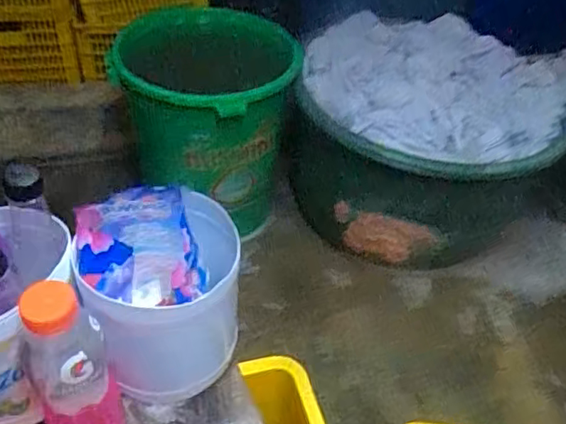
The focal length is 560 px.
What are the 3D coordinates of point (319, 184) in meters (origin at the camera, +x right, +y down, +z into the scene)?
(0.096, -0.072, 1.468)

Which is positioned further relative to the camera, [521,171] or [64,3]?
[64,3]

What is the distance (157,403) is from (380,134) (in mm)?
931

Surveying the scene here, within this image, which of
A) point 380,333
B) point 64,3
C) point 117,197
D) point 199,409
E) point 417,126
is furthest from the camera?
point 64,3

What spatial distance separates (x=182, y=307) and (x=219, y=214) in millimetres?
143

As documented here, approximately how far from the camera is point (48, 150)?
6.132 ft

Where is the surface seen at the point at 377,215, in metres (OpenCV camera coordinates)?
(0.246, 0.009, 1.450)

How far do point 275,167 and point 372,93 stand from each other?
0.31 m

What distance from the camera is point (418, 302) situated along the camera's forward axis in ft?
5.03

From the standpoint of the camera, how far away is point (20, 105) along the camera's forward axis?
1.77 meters

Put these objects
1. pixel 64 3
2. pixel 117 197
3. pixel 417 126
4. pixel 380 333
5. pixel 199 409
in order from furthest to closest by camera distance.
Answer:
pixel 64 3, pixel 380 333, pixel 417 126, pixel 199 409, pixel 117 197

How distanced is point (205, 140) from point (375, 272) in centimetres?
57.7

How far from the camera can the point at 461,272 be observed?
1581 millimetres

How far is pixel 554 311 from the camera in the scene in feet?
5.07

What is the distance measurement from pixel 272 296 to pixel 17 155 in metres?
1.01

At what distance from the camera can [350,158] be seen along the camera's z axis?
4.571ft

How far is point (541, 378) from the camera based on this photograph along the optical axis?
1.42m

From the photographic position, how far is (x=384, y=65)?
61.48 inches

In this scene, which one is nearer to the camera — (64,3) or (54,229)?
(54,229)

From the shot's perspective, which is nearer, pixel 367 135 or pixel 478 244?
pixel 367 135

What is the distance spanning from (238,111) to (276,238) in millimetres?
405

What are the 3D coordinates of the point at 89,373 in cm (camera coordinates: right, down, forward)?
(-15.4, 12.8, 45.7)

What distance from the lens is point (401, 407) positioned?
130.6 cm
